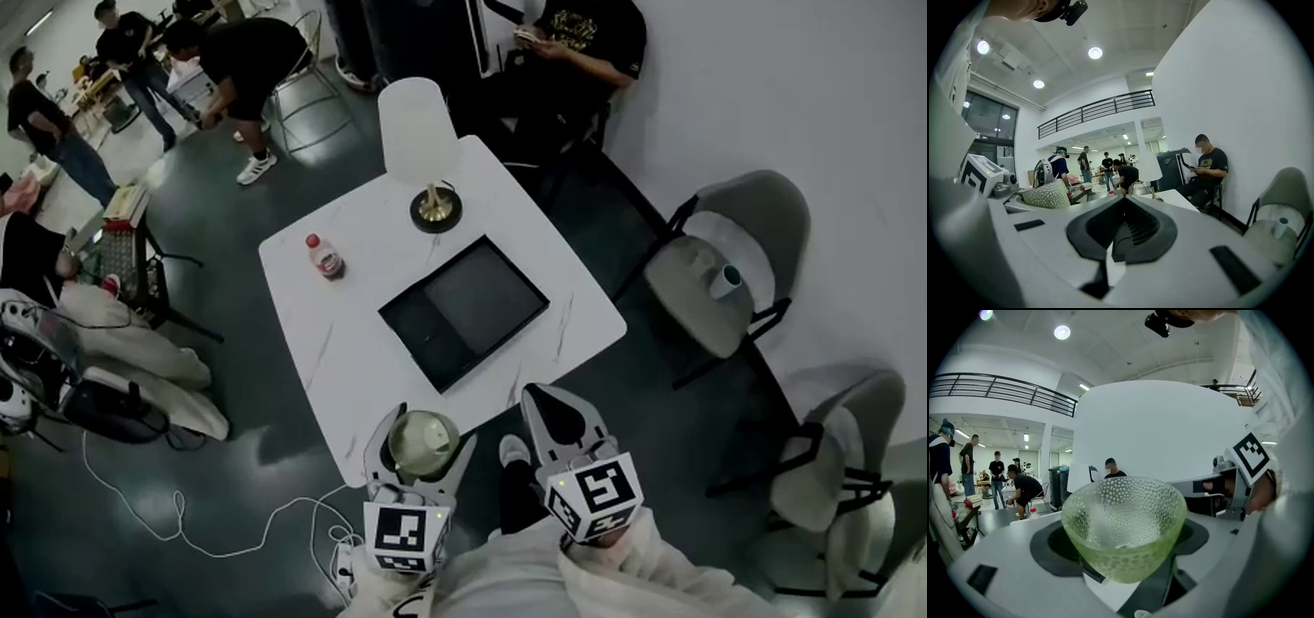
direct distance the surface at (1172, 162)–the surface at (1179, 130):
0.97 meters
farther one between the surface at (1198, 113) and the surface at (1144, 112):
The surface at (1144, 112)
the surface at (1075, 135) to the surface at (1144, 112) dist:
2.85 meters
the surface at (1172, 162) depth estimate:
1.36 meters
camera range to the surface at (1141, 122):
3.37 meters
